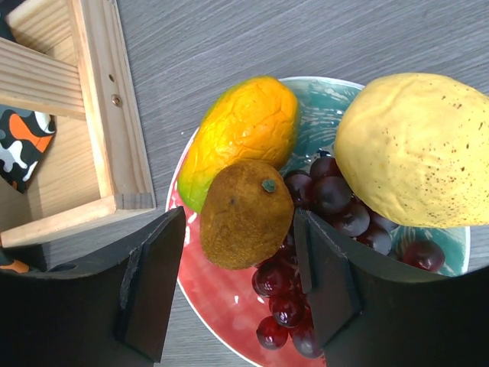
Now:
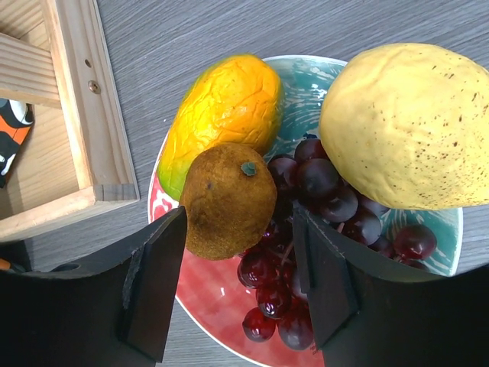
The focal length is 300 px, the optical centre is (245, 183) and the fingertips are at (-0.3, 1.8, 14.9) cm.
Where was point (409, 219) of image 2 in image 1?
[418, 235]
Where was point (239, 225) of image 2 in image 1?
[259, 238]
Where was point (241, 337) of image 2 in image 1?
[253, 344]
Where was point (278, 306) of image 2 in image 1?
[291, 315]
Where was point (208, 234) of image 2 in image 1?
[229, 245]
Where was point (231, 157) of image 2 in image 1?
[253, 174]
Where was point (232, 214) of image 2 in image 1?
[253, 227]
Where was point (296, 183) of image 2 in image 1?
[312, 198]
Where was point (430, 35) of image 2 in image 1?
[439, 60]
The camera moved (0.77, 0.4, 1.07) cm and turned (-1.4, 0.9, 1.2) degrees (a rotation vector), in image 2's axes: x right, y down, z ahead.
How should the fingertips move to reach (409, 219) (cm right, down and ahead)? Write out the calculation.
Same point in image 1: (418, 235)
Lens distortion: small
Without the rotation = (418, 235) rotated by (1.4, -0.9, -1.2) degrees = (412, 224)
Shift in y = 224 − 219 = 5 px, too small to triangulate
Estimated depth ≈ 18.0 cm
Right of the camera = (x − centre x) × depth / focal length = (409 − 245) × 18.0 / 300 = 9.8 cm
Down from the camera = (y − centre y) × depth / focal length = (219 − 183) × 18.0 / 300 = 2.2 cm
From the fingertips = (right, down, depth) − fingertips = (9.8, 2.2, 18.0) − (-0.3, 1.8, 14.9) = (10.1, 0.4, 3.1) cm
Between the fingers? no
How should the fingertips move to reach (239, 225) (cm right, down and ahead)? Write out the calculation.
Same point in image 1: (259, 238)
Lens distortion: small
Without the rotation = (259, 238) rotated by (1.4, -0.9, -1.2) degrees = (255, 230)
Shift in x = 255 − 239 = 16 px
Pixels from centre = 255 − 245 = 10 px
Depth = (focal length × move right − pixels from centre × move ahead) / shift = (300 × 0.77 − 10 × 1.07) / 16 = (231 − 10.7) / 16 = 220.3 / 16 = 13.8 cm
Right of the camera = (x − centre x) × depth / focal length = (239 − 245) × 13.8 / 300 = -0.3 cm
Down from the camera = (y − centre y) × depth / focal length = (225 − 183) × 13.8 / 300 = 1.9 cm
From the fingertips = (right, down, depth) − fingertips = (-0.3, 1.9, 13.8) − (-0.3, 1.8, 14.9) = (0.0, 0.1, -1.1) cm
Between the fingers? yes
